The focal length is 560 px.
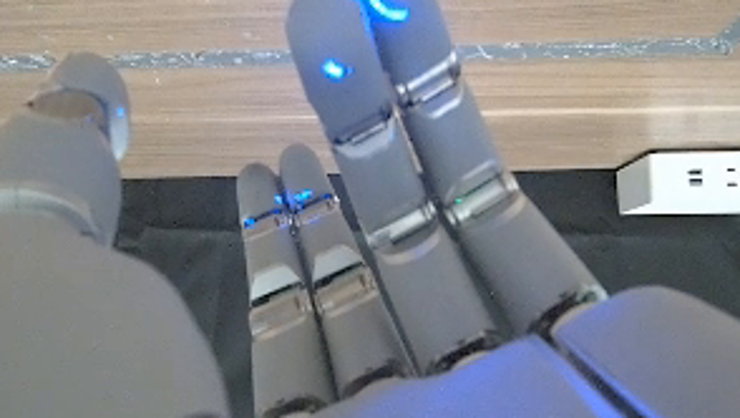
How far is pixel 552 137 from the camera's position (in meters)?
0.472

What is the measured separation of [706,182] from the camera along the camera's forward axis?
1.684 ft

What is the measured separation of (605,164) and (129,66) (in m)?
0.436

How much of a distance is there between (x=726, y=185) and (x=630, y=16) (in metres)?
0.303

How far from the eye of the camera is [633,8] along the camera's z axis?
28.3 centimetres

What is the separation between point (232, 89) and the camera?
0.364 m

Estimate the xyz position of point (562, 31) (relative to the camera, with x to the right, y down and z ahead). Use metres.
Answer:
(0.101, -0.085, 0.304)

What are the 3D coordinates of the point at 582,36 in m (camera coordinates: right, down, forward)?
(0.114, -0.084, 0.310)

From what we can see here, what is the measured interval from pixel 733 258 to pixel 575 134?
23.6cm

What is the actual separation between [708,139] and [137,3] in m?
0.452

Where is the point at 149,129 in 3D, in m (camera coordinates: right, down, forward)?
(-0.169, -0.055, 0.435)

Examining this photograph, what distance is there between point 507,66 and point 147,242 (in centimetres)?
39.0

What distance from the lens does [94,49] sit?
12.23 inches

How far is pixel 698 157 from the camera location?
507mm

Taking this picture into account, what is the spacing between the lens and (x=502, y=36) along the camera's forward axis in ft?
1.011

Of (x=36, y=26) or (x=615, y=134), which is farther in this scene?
(x=615, y=134)

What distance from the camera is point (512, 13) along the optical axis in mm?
285

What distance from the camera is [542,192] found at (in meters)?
0.583

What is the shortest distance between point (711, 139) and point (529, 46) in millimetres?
261
